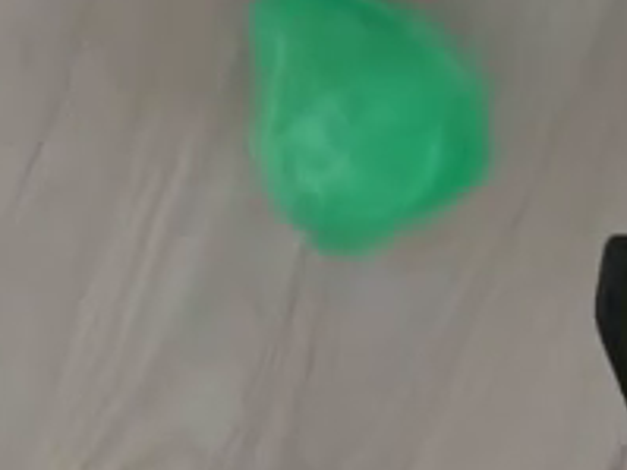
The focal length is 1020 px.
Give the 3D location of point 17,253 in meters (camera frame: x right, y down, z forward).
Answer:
(-0.071, 0.005, 0.239)

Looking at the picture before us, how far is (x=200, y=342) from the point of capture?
25.2 cm

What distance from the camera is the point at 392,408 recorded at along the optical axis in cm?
26.3

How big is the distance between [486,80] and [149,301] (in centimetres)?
9.4

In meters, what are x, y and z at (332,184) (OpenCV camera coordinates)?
(0.003, -0.010, 0.199)

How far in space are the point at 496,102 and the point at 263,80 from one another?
0.061 m

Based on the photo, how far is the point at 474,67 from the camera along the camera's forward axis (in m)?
0.237

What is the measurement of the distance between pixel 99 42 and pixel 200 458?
10.7 centimetres

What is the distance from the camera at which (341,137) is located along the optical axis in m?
0.195

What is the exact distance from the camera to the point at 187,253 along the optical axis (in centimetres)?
24.4

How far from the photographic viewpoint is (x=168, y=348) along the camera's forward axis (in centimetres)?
25.1

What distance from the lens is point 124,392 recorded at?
0.254 m

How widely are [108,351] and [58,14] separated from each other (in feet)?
0.272

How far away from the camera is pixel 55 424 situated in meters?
0.254

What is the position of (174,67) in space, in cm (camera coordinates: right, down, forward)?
(-3.2, -3.8, 22.9)

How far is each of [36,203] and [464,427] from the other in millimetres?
119

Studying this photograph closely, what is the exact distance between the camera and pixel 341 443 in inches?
10.42
